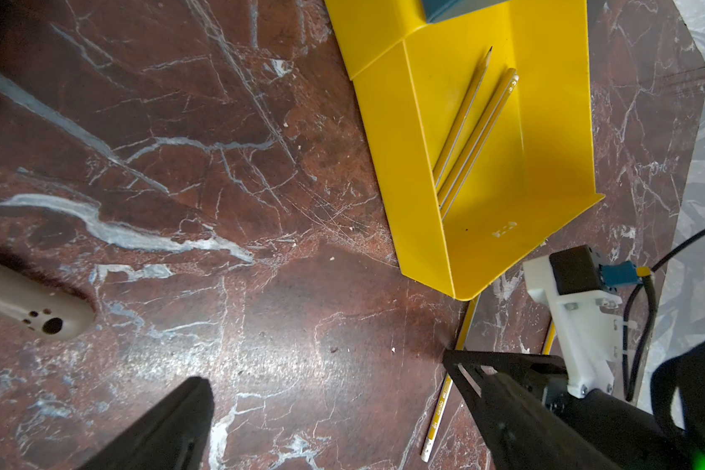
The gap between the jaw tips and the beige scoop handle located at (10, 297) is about 154 mm.
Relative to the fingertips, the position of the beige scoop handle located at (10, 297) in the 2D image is higher.
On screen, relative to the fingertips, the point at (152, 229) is higher.
